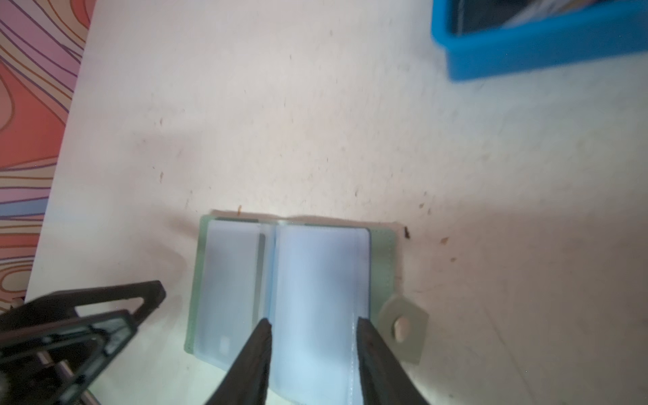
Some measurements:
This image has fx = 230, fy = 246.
Q: Suppose someone pokes the blue tray at [540, 52] so it slides left in the picture; does it go away from the centre or toward the centre of the frame?
A: toward the centre
Q: Is the left half of the image free of the part of the blue tray at [540, 52]?
A: yes
